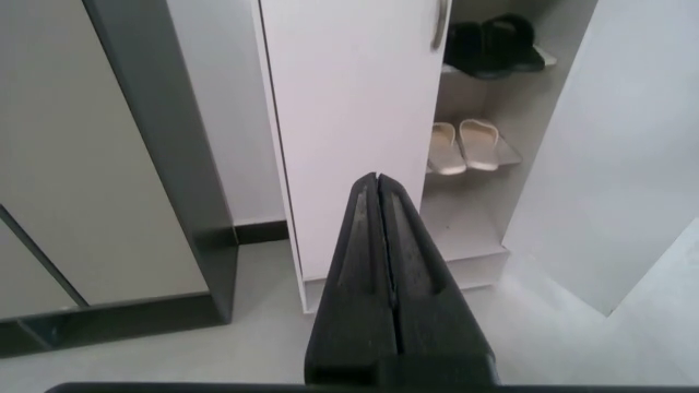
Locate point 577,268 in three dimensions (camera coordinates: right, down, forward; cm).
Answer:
(39.3, 11.6, 60.9)

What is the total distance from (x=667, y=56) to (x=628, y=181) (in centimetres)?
16.3

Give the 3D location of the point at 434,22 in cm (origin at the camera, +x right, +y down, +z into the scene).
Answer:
(10.2, -21.1, 42.1)

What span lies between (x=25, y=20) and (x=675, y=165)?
29.68 inches

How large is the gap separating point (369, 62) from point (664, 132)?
377 millimetres

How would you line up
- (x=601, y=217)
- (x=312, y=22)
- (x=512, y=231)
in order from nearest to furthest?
(x=312, y=22) < (x=601, y=217) < (x=512, y=231)

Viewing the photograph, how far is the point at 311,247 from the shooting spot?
628 mm

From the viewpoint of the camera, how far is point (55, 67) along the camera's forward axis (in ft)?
1.28

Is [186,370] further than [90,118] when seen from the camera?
Yes

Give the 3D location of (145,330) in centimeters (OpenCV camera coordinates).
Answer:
(-40.6, 26.0, 71.2)

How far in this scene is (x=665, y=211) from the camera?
0.47 metres

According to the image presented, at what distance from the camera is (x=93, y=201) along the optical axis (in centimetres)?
50.2

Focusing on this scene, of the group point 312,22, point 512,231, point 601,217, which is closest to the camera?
point 312,22

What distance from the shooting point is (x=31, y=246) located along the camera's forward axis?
0.53m

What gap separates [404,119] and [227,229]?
1.688 ft

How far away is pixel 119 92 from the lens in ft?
1.37

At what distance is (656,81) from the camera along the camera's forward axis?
431 mm

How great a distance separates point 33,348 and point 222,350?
0.36 metres

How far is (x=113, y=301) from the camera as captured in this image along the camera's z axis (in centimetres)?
63.6

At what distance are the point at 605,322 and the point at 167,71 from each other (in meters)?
0.96

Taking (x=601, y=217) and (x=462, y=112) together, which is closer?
(x=601, y=217)

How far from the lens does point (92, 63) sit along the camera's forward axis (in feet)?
1.29

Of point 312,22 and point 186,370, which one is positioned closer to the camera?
point 312,22
